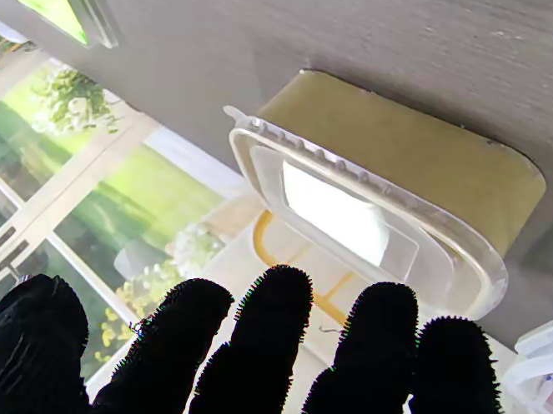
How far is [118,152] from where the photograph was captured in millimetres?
595

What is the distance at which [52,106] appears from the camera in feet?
2.178

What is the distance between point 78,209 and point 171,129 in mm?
163

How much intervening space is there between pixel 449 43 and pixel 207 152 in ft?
1.288

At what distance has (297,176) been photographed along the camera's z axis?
28.2 centimetres

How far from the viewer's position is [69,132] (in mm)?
633

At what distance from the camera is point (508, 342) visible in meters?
0.419

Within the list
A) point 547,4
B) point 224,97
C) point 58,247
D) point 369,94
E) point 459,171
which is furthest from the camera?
point 58,247

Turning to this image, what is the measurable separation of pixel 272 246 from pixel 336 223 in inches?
7.93

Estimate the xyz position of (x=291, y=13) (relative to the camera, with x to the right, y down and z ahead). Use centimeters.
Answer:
(0.6, -10.5, 26.1)

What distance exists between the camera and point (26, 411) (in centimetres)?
6.7

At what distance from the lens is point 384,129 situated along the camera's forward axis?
0.843ft

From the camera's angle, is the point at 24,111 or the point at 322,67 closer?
the point at 322,67

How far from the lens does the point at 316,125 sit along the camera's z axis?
0.861 feet

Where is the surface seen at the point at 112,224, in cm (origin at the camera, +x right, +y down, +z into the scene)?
(-20.0, 2.1, 53.1)

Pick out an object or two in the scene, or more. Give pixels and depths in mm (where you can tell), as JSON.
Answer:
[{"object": "brown container", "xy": [395, 151], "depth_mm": 248}, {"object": "clear lid", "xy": [362, 221]}]

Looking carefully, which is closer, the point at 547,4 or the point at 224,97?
the point at 547,4

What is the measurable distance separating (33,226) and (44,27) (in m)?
0.299
